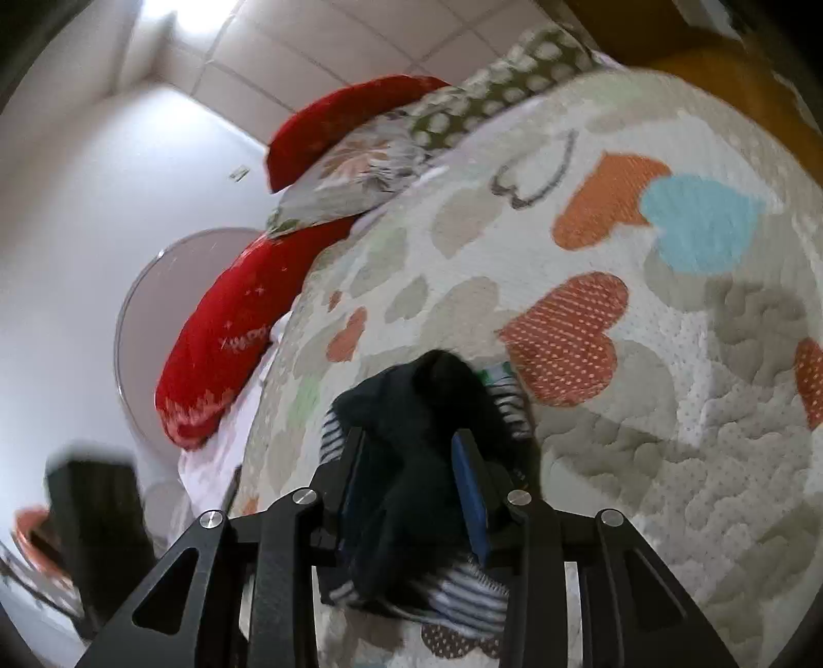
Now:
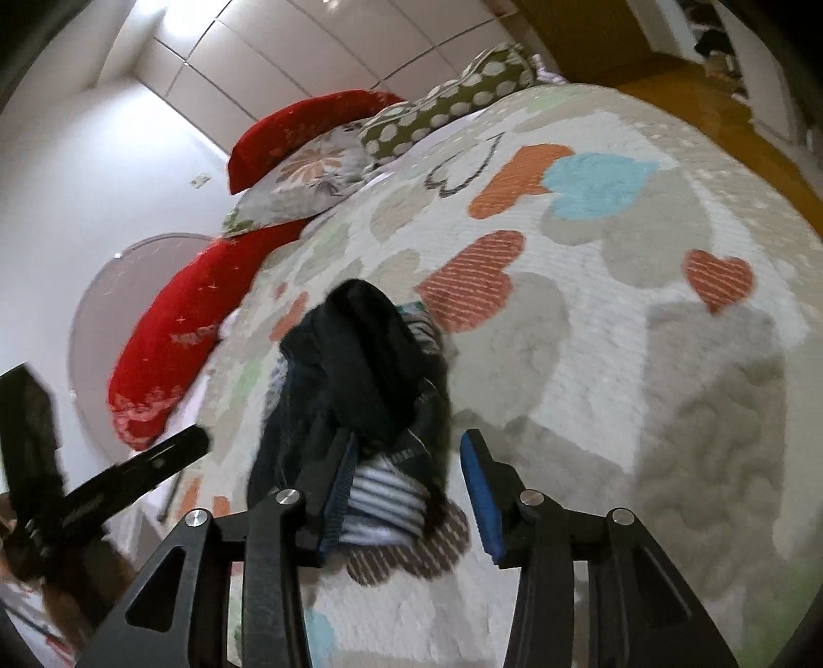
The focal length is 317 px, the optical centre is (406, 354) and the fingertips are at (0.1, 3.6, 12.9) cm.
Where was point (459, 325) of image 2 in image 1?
[553, 396]
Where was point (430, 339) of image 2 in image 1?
[520, 417]
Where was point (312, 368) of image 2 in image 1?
[385, 444]
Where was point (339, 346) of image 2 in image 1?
[419, 434]
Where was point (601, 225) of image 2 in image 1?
[713, 285]
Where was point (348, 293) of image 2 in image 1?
[431, 372]
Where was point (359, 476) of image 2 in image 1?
[444, 578]
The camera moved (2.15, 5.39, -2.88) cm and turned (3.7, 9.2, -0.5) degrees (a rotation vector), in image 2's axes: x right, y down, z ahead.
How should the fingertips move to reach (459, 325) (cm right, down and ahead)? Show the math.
Same point in image 1: (553, 396)
Lens distortion: small
Corrected for the turn = (553, 396) rotated by (-3.7, -9.2, 0.5) degrees = (496, 415)
Shift in y = 415 − 325 = 90 px
Pixels from centre = 415 − 354 = 61 px
Depth = (focal length × move down − pixels from centre × move ahead) ÷ shift = (317 × 5.39 − 61 × (-2.88)) ÷ 90 = (1708.63 − (-175.68)) ÷ 90 = 1884.31 ÷ 90 = 20.9 cm
Right of the camera = (x − centre x) × depth ÷ focal length = (459 − 406) × 20.9 ÷ 317 = 3.5 cm
Down from the camera = (y − centre y) × depth ÷ focal length = (325 − 354) × 20.9 ÷ 317 = -1.9 cm
From the fingertips = (right, down, depth) − fingertips = (3.5, -1.9, 20.9) − (0.1, 3.6, 12.9) = (3.4, -5.5, 8.0) cm
Would closing now pinch that exact spot? no
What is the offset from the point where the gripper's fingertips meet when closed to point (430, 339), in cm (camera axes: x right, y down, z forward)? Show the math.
Same point in image 1: (520, 417)
Lens distortion: small
Corrected for the turn = (520, 417) rotated by (-3.7, -9.2, 0.5) degrees = (466, 436)
Shift in y = 436 − 339 = 97 px
Pixels from centre = 436 − 354 = 82 px
Depth = (focal length × move down − pixels from centre × move ahead) ÷ shift = (317 × 5.39 − 82 × (-2.88)) ÷ 97 = (1708.63 − (-236.16)) ÷ 97 = 1944.79 ÷ 97 = 20.0 cm
Right of the camera = (x − centre x) × depth ÷ focal length = (430 − 406) × 20.0 ÷ 317 = 1.5 cm
Down from the camera = (y − centre y) × depth ÷ focal length = (339 − 354) × 20.0 ÷ 317 = -0.9 cm
From the fingertips = (right, down, depth) − fingertips = (1.5, -0.9, 20.0) − (0.1, 3.6, 12.9) = (1.4, -4.5, 7.1) cm
Would closing now pinch that exact spot? no
